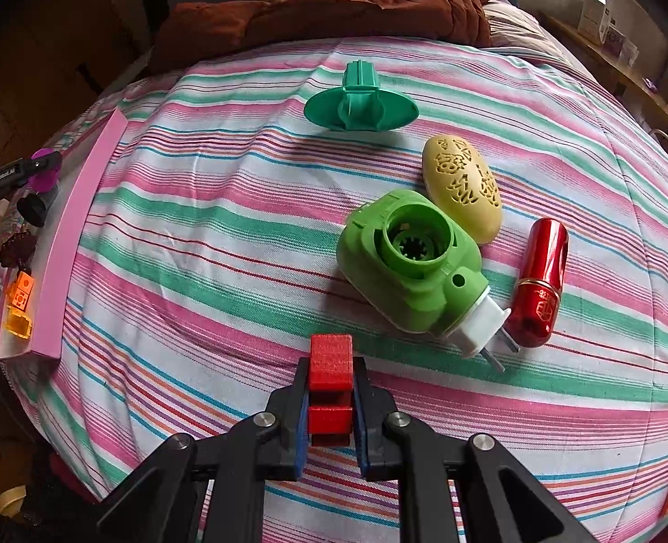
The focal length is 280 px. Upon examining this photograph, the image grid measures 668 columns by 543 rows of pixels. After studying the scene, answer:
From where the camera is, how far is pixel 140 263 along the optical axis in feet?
0.512

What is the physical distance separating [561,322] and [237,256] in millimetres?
188

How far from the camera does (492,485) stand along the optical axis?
44mm

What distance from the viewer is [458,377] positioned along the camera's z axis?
0.369 feet

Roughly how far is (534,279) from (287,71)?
28.4cm

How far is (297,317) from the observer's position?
0.133 meters

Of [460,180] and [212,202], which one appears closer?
[460,180]

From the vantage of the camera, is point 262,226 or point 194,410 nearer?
point 194,410

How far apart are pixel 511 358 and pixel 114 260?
0.256m

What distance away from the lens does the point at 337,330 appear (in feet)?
0.421

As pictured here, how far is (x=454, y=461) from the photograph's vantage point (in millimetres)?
59

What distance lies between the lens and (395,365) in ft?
0.389

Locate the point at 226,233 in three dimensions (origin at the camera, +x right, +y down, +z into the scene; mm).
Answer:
(-63, -23, 156)

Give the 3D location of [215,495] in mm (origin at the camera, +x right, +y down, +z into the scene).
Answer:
(-27, 50, 43)

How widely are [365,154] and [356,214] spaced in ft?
0.254

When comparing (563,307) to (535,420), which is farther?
(563,307)

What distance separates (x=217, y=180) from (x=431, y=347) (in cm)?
17.1

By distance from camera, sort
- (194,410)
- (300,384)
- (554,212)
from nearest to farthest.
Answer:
(300,384) → (194,410) → (554,212)

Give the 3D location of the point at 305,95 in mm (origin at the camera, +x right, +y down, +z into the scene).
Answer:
(-23, -153, 206)

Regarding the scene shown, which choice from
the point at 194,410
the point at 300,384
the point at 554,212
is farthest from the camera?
the point at 554,212

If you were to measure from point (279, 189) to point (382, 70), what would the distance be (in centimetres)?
17.0

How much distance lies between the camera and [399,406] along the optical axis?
0.111 m

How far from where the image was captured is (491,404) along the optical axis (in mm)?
105
